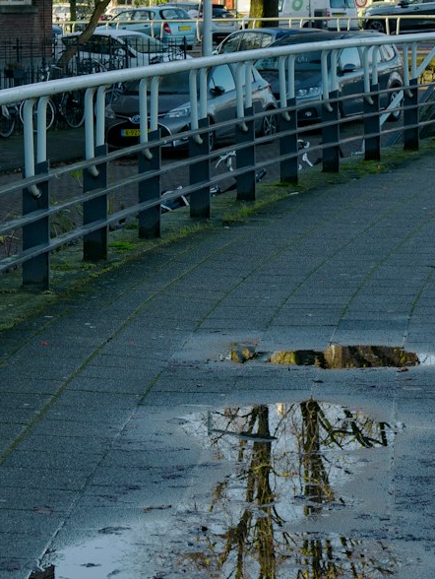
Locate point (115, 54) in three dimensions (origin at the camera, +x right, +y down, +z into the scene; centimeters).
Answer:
(-207, -476, 3936)

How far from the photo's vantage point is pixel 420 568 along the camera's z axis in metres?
5.34

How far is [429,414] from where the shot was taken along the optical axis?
289 inches

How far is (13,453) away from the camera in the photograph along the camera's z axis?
262 inches

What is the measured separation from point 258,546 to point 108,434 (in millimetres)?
1556

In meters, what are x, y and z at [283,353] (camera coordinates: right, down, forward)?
(0.29, 0.29, 8.63)

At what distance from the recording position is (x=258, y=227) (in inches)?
512

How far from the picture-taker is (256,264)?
11.3 metres

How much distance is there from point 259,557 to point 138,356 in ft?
10.3

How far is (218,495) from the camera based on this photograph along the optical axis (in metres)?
6.14

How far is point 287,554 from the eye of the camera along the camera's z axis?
17.9 ft

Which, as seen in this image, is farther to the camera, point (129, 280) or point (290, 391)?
point (129, 280)

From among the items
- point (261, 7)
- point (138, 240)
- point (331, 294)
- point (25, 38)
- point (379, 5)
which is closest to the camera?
point (331, 294)

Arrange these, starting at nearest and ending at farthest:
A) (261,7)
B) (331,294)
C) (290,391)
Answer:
1. (290,391)
2. (331,294)
3. (261,7)

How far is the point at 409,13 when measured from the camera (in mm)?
58423

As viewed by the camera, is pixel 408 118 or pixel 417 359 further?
pixel 408 118

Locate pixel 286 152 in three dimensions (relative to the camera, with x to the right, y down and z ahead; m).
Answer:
(0.55, -1.09, 15.33)

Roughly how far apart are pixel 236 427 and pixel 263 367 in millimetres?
1173

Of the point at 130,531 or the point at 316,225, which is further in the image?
the point at 316,225

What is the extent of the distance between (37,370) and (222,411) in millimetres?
1002

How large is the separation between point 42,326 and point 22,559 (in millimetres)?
3720

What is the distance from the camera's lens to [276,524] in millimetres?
5792

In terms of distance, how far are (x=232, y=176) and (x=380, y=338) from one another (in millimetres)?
4924
